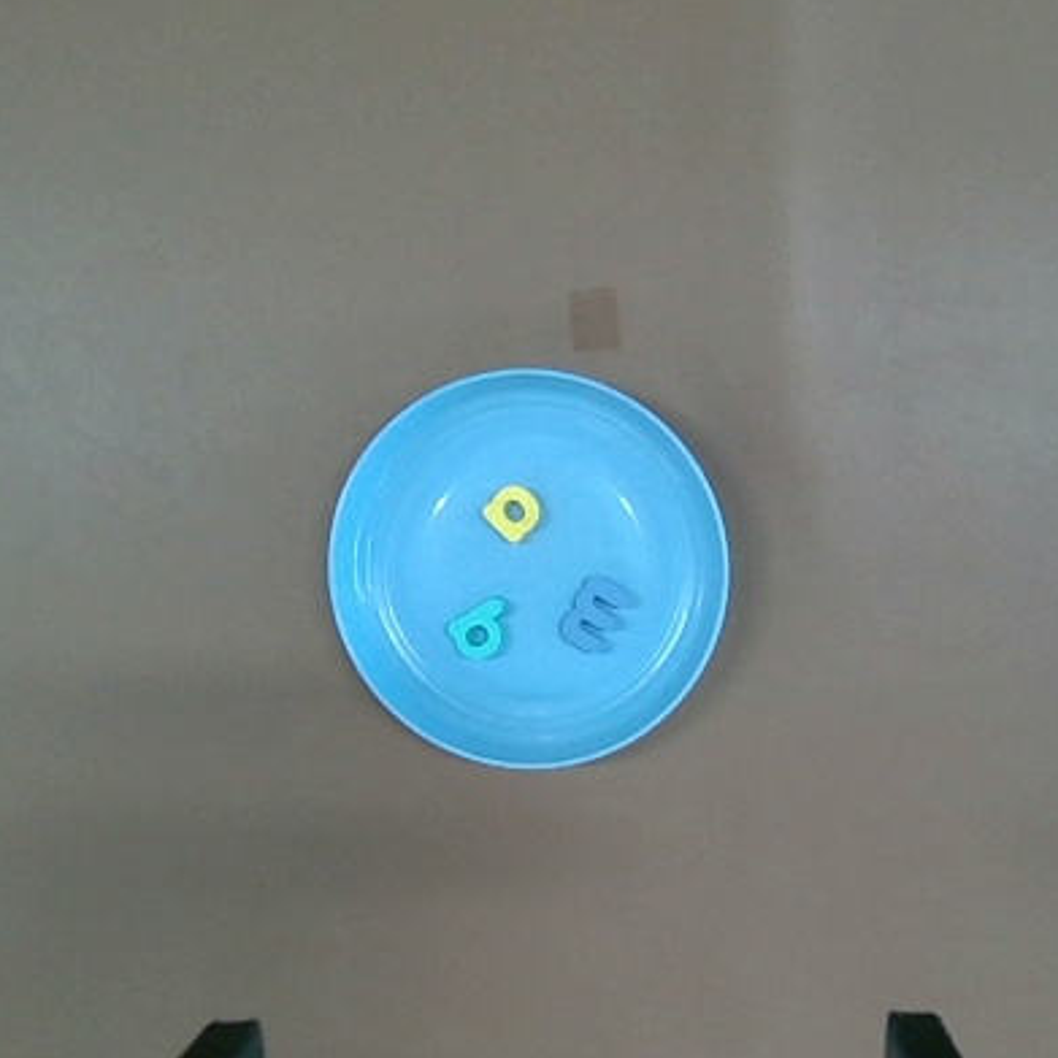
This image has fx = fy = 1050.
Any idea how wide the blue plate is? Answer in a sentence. The blue plate is roughly 199 mm across.
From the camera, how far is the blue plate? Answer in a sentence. In this image, the depth of the blue plate is roughly 537 mm.
